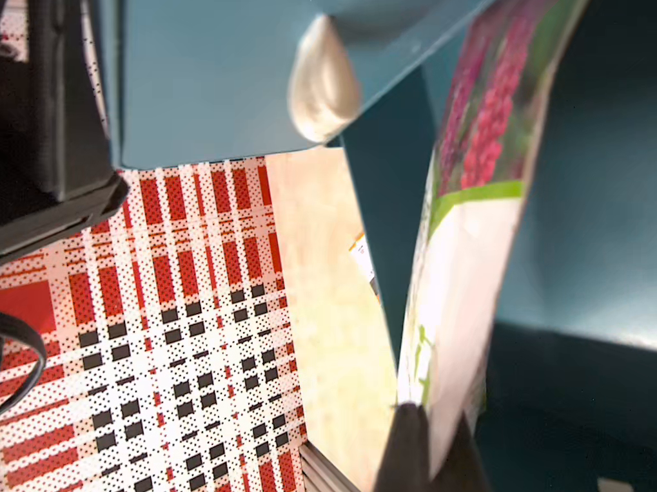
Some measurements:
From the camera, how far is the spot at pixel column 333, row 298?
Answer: roughly 593 mm
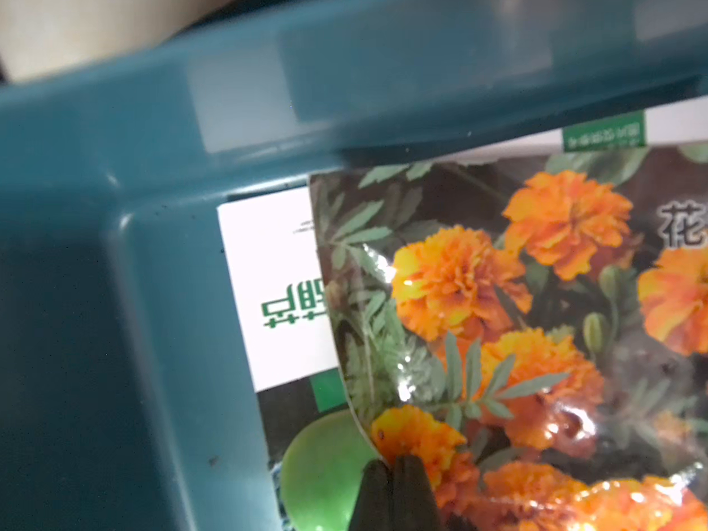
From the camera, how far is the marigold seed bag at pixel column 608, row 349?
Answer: roughly 82 mm
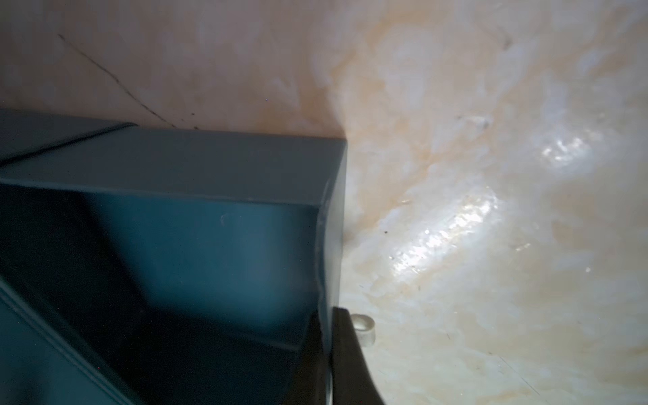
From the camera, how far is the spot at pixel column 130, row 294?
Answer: roughly 176 mm
